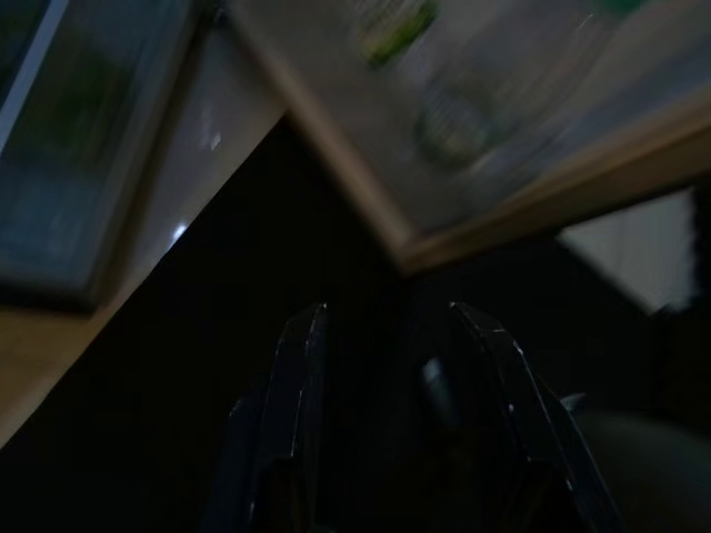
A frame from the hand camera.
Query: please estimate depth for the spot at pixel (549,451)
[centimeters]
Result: About 6.8 centimetres.
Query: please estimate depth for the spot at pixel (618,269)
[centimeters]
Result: About 95.9 centimetres.
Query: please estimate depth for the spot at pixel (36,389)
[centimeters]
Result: About 59.7 centimetres.
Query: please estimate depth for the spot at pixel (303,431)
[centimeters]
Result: About 7.4 centimetres.
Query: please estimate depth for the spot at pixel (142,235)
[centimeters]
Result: About 67.9 centimetres.
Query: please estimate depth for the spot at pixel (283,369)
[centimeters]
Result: About 8.2 centimetres.
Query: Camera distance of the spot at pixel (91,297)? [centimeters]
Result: Maybe 57.2 centimetres.
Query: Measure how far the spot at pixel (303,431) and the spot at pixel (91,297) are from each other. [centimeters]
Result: approx 59.6 centimetres
